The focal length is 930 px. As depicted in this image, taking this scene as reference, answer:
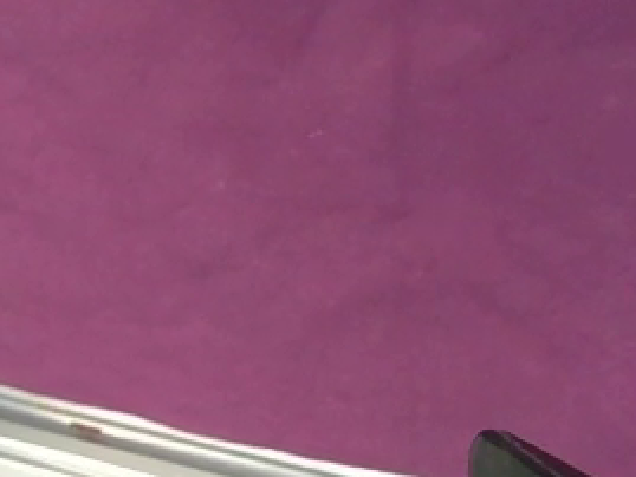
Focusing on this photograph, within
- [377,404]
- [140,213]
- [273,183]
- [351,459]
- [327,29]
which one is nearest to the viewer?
[327,29]

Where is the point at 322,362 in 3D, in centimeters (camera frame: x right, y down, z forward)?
(0.1, 3.8, 28.6)

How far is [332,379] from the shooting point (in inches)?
11.39

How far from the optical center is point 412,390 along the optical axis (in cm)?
28.3

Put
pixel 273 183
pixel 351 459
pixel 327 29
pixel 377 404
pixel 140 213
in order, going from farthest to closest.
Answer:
pixel 351 459 → pixel 377 404 → pixel 140 213 → pixel 273 183 → pixel 327 29

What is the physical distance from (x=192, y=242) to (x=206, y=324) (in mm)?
35

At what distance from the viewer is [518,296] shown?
244 millimetres

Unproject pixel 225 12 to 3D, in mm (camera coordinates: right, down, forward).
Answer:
(-21, -50, 212)

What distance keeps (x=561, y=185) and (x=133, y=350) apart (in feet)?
0.520

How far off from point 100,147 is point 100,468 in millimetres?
182

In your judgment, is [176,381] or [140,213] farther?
[176,381]

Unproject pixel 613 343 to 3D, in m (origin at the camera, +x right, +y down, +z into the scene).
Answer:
(0.075, 0.027, 0.245)

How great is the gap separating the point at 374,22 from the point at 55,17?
0.079 m

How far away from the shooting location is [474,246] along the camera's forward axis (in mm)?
237

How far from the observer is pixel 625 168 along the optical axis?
8.26 inches

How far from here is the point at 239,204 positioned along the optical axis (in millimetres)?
251

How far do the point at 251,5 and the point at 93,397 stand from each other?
0.609 feet

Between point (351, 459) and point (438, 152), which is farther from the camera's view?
point (351, 459)

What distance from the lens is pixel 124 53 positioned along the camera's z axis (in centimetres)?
22.8

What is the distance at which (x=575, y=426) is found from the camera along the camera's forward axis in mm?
271

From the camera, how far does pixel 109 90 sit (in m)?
0.238

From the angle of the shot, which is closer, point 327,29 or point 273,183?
point 327,29

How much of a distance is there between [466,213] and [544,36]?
5.0 centimetres
